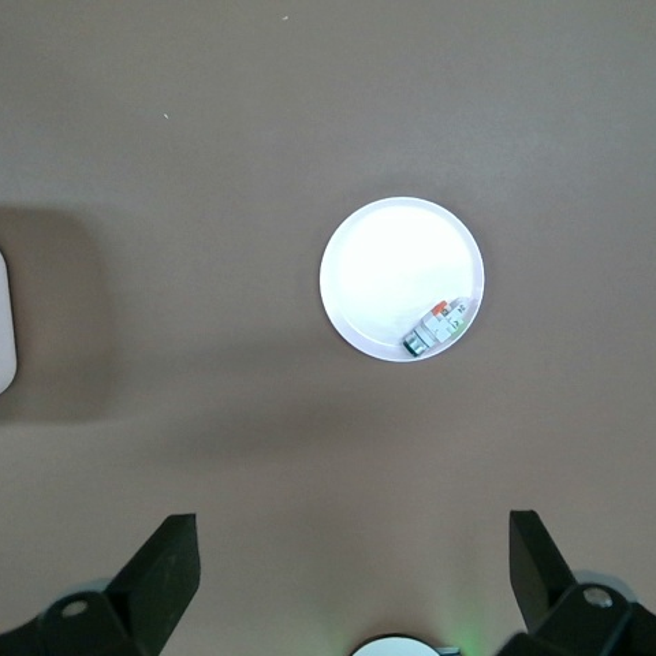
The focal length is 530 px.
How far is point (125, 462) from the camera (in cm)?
64.6
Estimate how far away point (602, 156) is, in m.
0.59
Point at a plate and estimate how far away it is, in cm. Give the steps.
Position in the image: (402, 256)
Opposite edges: (401, 197), (401, 361)
Size in pixels = 361 - 197 = 164 px
Physical size ≈ 18.4 cm
Depth = focal length · physical size / size in pixels = 530 · 18.4 / 164 = 59.5 cm
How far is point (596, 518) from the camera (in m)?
0.66
